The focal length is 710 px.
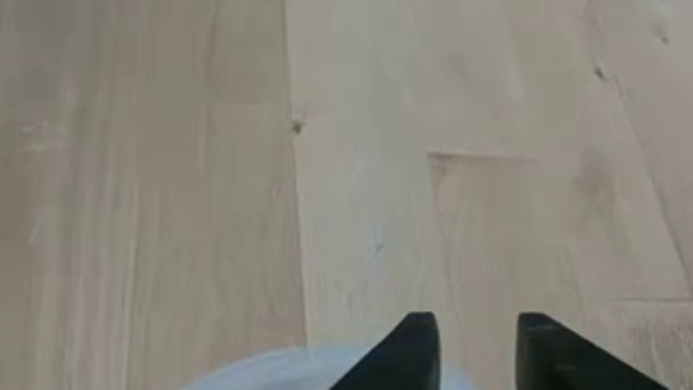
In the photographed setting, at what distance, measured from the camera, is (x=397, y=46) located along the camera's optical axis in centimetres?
27.4

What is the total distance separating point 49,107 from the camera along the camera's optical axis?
223mm

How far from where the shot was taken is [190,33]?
25.3 centimetres

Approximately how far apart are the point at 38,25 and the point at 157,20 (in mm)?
37

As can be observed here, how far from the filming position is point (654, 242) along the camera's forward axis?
0.251m

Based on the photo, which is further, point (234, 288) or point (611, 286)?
point (611, 286)

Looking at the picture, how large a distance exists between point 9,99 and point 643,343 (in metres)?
0.214

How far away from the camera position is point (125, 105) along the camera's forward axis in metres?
0.230

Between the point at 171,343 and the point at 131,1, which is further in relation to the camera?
the point at 131,1

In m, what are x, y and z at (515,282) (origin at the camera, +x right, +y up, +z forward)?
(0.056, -0.029, 0.228)

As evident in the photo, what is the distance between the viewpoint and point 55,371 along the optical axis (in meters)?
0.182

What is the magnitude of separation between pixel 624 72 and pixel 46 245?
0.236 meters

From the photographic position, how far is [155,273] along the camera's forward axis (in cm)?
20.2

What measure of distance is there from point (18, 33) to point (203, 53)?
0.057 metres

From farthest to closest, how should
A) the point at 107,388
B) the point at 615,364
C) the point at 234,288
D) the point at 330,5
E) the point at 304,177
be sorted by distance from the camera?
the point at 330,5
the point at 304,177
the point at 234,288
the point at 107,388
the point at 615,364

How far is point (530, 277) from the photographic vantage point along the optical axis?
23.0 centimetres

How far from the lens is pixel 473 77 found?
275 millimetres

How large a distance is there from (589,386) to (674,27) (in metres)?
0.301

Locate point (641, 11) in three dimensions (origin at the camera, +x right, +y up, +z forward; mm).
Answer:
(141, 87, 328)

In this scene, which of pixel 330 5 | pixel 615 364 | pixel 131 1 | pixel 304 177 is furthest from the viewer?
pixel 330 5

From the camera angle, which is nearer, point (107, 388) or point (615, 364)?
point (615, 364)

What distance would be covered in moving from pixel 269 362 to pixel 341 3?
0.175 metres

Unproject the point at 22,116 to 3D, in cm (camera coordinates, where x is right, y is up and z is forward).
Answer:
(-9.5, 2.3, 21.9)
